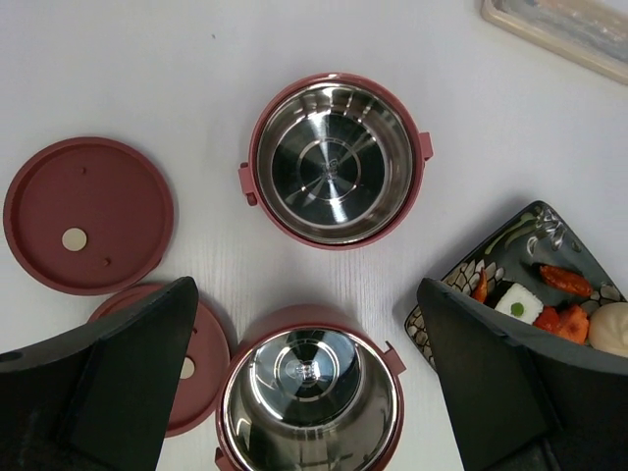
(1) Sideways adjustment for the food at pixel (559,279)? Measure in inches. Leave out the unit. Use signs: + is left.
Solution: -9.5
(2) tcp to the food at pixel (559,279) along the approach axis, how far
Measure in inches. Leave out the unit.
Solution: 5.2
